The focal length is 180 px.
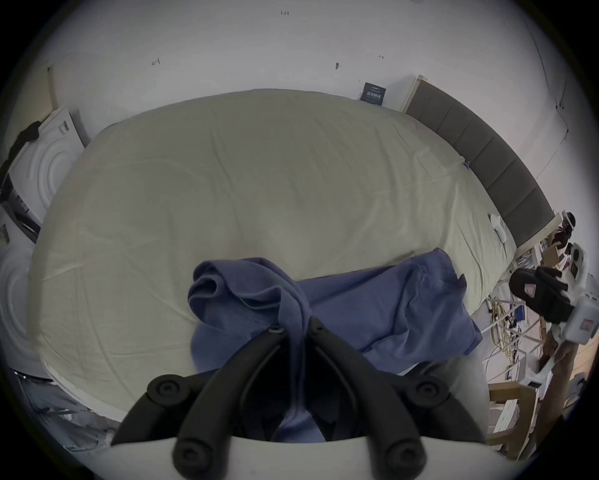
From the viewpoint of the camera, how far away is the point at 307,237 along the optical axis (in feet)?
0.898

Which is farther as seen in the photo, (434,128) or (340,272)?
(434,128)

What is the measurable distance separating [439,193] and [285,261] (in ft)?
1.698

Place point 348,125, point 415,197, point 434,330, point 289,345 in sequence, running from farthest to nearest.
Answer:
point 348,125 > point 415,197 > point 434,330 > point 289,345

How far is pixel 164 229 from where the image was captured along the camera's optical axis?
0.236 metres

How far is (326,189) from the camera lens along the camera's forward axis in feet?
1.089

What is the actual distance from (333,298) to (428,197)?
0.406m

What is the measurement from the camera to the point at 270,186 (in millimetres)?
312

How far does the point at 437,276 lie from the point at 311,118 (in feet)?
1.858

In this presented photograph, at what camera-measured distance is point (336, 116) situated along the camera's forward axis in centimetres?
54.7

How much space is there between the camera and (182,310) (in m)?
0.189

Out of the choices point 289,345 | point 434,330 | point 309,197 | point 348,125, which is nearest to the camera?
point 289,345

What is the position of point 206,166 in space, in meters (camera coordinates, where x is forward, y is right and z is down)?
(0.315, -0.193, -0.154)

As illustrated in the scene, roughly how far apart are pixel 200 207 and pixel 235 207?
6.2cm

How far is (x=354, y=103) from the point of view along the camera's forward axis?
0.708 metres

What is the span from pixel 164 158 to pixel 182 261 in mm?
292

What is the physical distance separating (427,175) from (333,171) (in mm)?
357

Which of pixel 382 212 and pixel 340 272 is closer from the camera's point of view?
pixel 340 272

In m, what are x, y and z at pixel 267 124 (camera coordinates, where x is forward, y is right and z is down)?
(0.433, -0.091, -0.331)

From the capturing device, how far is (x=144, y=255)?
0.684 ft

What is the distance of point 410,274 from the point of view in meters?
0.249

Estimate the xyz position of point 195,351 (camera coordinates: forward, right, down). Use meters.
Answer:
(0.166, -0.127, 0.135)
